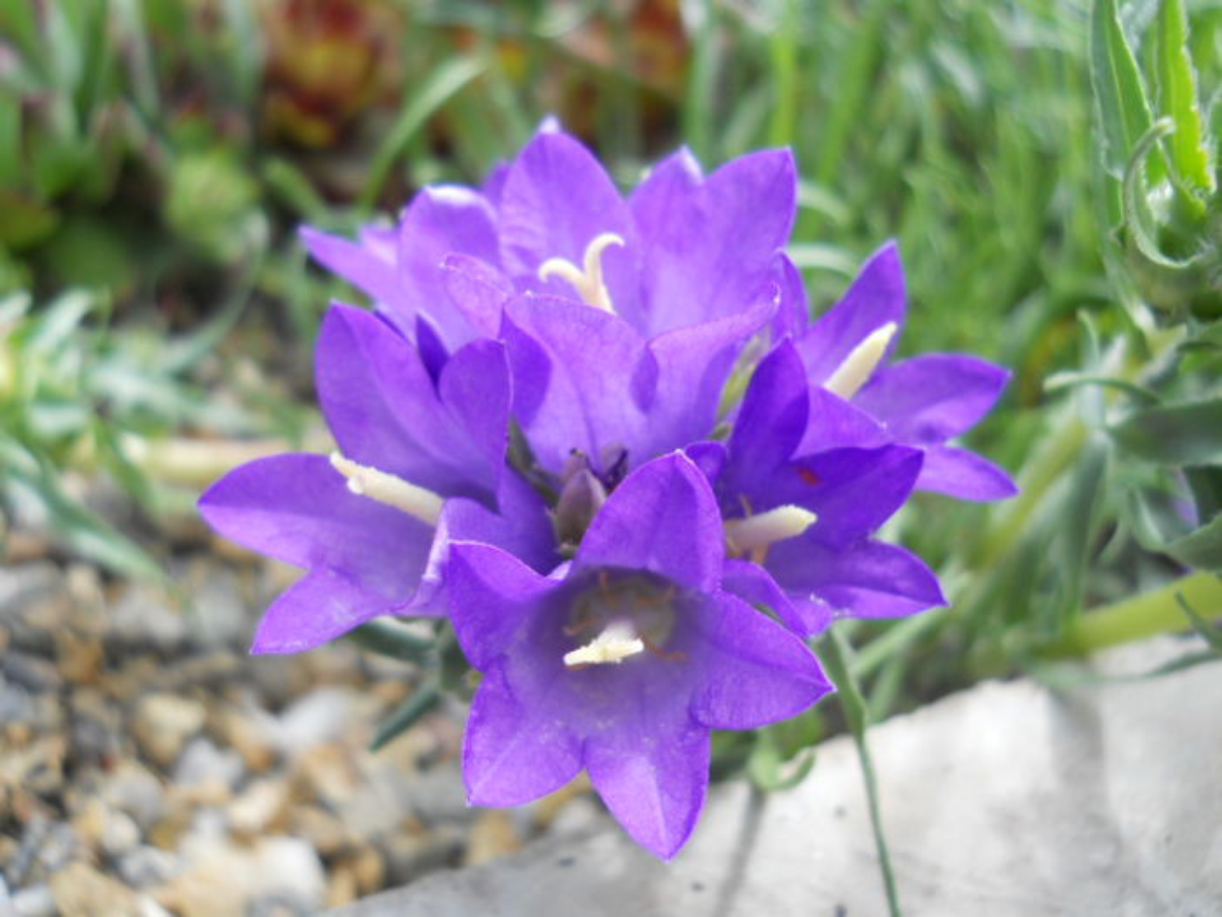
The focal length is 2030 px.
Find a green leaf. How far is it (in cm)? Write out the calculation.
Location: (418, 117)
Endpoints: (360, 203), (465, 58)
Size in the image = √((465 − 360)² + (203 − 58)²) = 179 px
True size ≈ 2.6 cm
Distance = focal length × true size ÷ size in the image = 2030 × 2.6 ÷ 179 = 29.5 cm
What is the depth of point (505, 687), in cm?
18.1
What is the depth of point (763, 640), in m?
0.18
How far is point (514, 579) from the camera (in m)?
0.17
